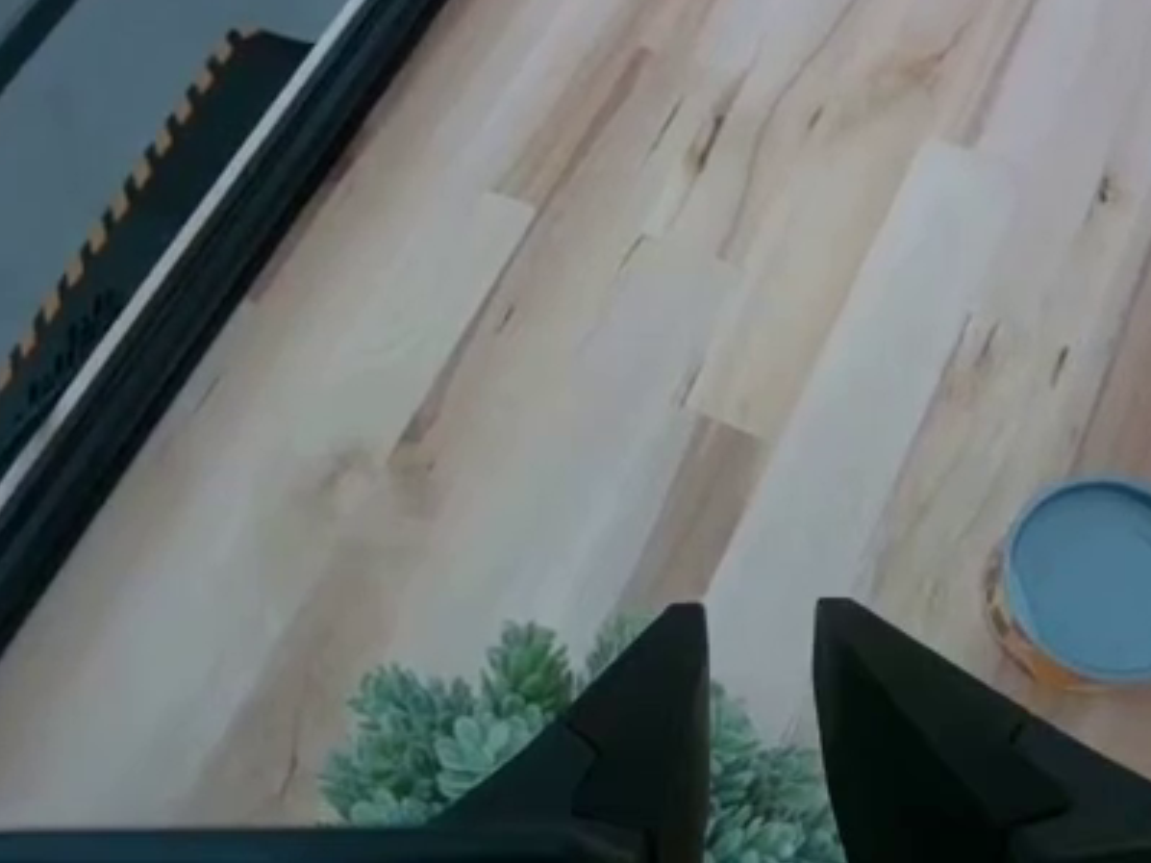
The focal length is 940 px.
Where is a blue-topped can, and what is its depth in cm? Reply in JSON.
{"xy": [1103, 575], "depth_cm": 29.1}
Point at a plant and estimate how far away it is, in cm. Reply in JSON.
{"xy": [442, 731], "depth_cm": 20.4}
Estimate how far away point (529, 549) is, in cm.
33.8
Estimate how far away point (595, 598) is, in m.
0.329
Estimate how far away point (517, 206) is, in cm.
39.0
